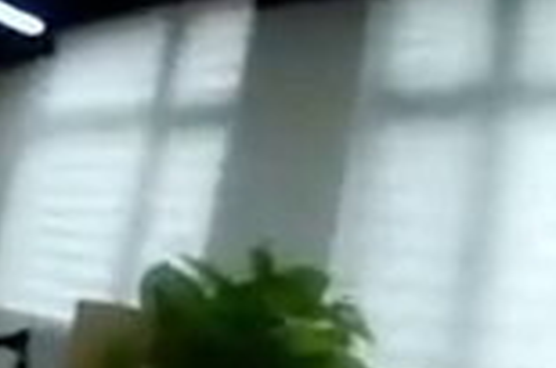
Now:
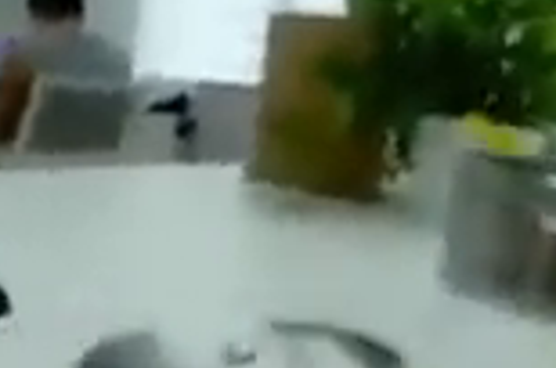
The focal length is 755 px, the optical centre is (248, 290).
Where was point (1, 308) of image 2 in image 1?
out of view
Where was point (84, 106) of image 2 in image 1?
out of view
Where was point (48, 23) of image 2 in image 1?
out of view
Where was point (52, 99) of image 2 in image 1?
out of view
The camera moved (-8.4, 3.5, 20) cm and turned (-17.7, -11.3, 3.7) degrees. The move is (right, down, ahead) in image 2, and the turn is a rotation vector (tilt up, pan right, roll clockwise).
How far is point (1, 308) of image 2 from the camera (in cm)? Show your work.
Match in image 1: out of view, so can't triangulate
Depth: about 39.8 cm
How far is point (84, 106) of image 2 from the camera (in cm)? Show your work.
Match in image 1: out of view, so can't triangulate
Depth: about 249.3 cm
